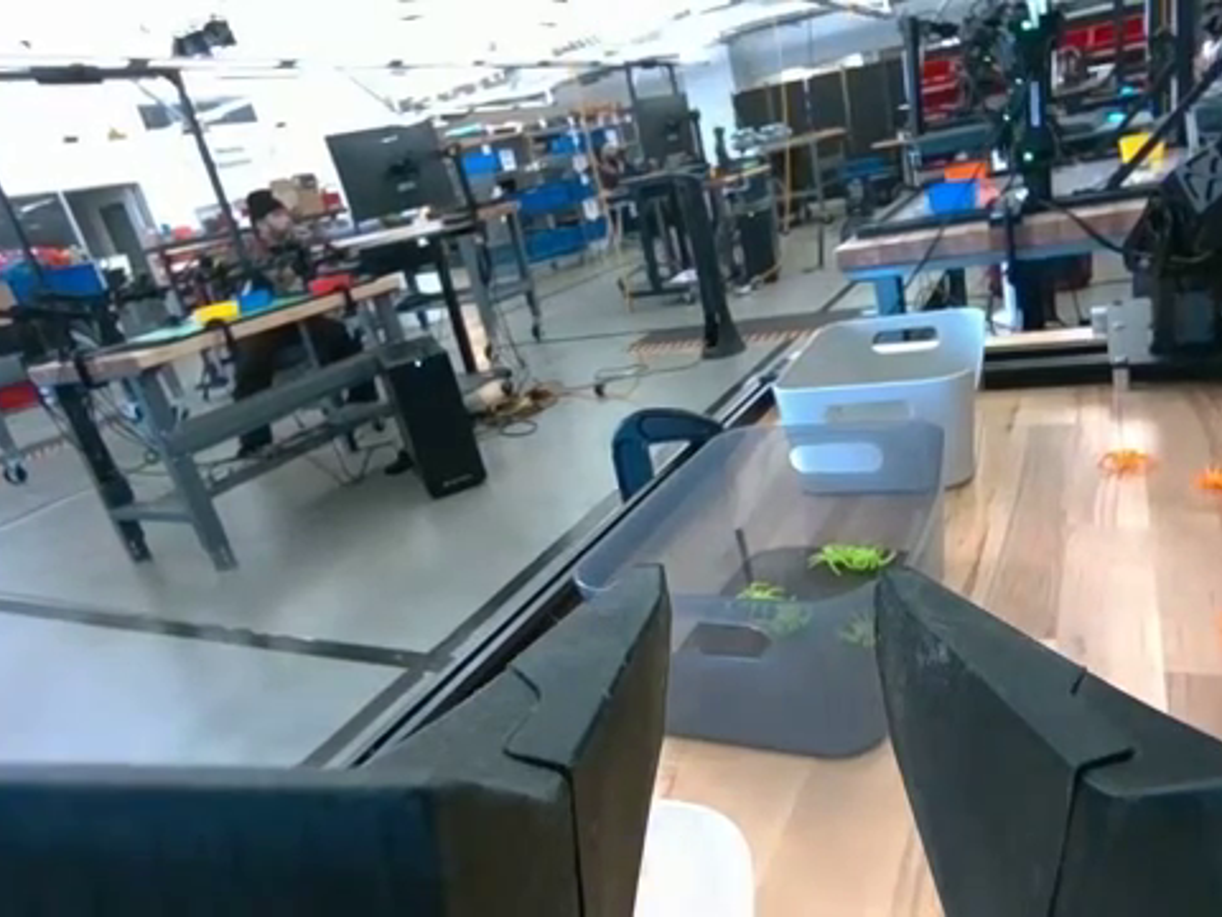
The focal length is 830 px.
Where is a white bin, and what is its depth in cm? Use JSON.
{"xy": [879, 390], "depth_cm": 54.0}
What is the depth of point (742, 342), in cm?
463.8
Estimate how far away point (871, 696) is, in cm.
33.1
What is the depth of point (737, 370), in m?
4.19
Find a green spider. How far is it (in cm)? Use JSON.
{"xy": [843, 556], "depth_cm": 48.8}
